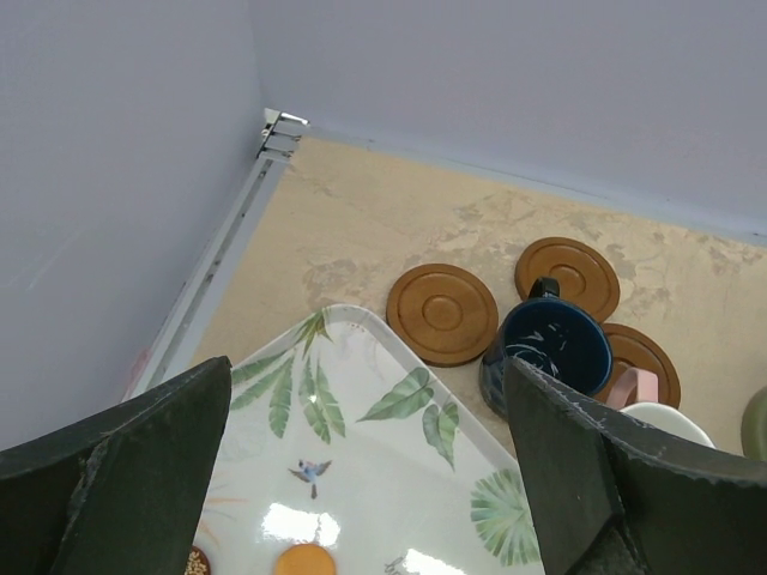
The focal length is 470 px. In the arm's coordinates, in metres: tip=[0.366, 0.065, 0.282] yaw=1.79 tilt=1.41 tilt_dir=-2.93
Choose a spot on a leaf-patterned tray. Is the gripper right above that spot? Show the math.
Leaf-patterned tray: at (350, 454)
Going straight down, the gripper lands at: (350, 499)
Offset right in the picture ≈ -0.002 m
Offset up in the picture ≈ 0.034 m
Picture right, in the arm's axes = (cos(yaw), sin(yaw)) = (cos(1.79), sin(1.79)) = (-0.217, 0.976)
Picture up, in the arm's axes = (-sin(yaw), cos(yaw)) = (-0.976, -0.217)
Move = offset right × picture right + offset up × picture up = -0.002 × (-0.217, 0.976) + 0.034 × (-0.976, -0.217) = (-0.033, -0.009) m
Target = tip + move = (0.366, 0.065) + (-0.033, -0.009) = (0.333, 0.056) m
Distance to move = √((-0.033)² + (-0.009)²) = 0.034 m
Lined up (within 0.02 m)? 0.034 ≥ 0.02, so no
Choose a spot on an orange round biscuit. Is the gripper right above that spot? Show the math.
Orange round biscuit: at (307, 557)
Going straight down, the gripper lands at: (350, 499)
Offset right in the picture ≈ -0.030 m
Offset up in the picture ≈ -0.042 m
Picture right, in the arm's axes = (cos(yaw), sin(yaw)) = (cos(1.79), sin(1.79)) = (-0.217, 0.976)
Picture up, in the arm's axes = (-sin(yaw), cos(yaw)) = (-0.976, -0.217)
Move = offset right × picture right + offset up × picture up = -0.030 × (-0.217, 0.976) + (-0.042) × (-0.976, -0.217) = (0.048, -0.020) m
Target = tip + move = (0.366, 0.065) + (0.048, -0.020) = (0.414, 0.045) m
Distance to move = √(0.048² + (-0.020)²) = 0.052 m
Lined up (within 0.02 m)? 0.052 ≥ 0.02, so no
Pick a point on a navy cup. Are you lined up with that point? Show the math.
Navy cup: at (547, 332)
Going straight down, the gripper lands at: (350, 499)
Offset right in the picture ≈ 0.164 m
Offset up in the picture ≈ 0.127 m
Picture right, in the arm's axes = (cos(yaw), sin(yaw)) = (cos(1.79), sin(1.79)) = (-0.217, 0.976)
Picture up, in the arm's axes = (-sin(yaw), cos(yaw)) = (-0.976, -0.217)
Move = offset right × picture right + offset up × picture up = 0.164 × (-0.217, 0.976) + 0.127 × (-0.976, -0.217) = (-0.160, 0.133) m
Target = tip + move = (0.366, 0.065) + (-0.160, 0.133) = (0.206, 0.198) m
Distance to move = √((-0.160)² + 0.133²) = 0.208 m
Lined up (within 0.02 m)? 0.208 ≥ 0.02, so no
